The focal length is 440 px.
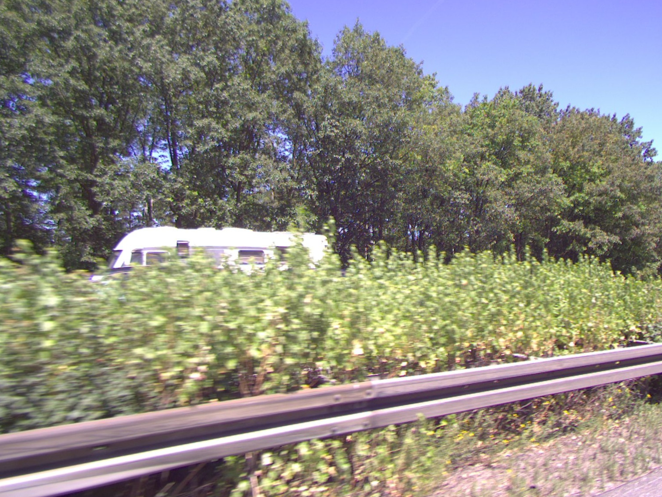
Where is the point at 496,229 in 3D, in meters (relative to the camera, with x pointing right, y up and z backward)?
(13.87, 1.51, -35.69)

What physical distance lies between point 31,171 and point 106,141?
5.27 meters

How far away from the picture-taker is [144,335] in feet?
9.00

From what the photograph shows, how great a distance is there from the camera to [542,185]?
36303 millimetres

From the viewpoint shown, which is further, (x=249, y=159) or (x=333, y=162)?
(x=333, y=162)

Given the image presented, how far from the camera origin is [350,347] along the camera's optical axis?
2746 millimetres

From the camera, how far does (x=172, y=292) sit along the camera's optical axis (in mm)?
2556

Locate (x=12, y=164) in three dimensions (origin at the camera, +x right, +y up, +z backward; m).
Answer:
(-17.70, 4.49, -25.98)

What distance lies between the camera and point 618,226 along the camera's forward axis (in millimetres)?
40427

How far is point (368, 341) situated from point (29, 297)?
6.29 feet

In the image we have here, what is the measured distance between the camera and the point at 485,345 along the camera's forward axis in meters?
3.57

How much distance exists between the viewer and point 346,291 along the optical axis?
9.19 ft

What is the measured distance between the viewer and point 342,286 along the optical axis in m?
2.92

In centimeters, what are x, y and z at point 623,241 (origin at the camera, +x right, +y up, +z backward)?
(3232, 73, -4606)

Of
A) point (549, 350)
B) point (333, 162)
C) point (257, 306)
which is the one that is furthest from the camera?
point (333, 162)

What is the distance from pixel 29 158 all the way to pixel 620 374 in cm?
2525

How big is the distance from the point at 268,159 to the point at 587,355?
24.1 m

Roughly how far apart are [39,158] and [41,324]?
78.4 feet

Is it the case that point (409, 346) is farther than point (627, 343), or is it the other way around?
point (627, 343)

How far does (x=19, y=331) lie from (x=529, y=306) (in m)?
3.84

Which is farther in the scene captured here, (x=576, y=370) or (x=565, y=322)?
(x=565, y=322)

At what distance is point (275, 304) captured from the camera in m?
2.78

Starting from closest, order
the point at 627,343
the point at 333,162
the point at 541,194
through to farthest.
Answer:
the point at 627,343, the point at 333,162, the point at 541,194
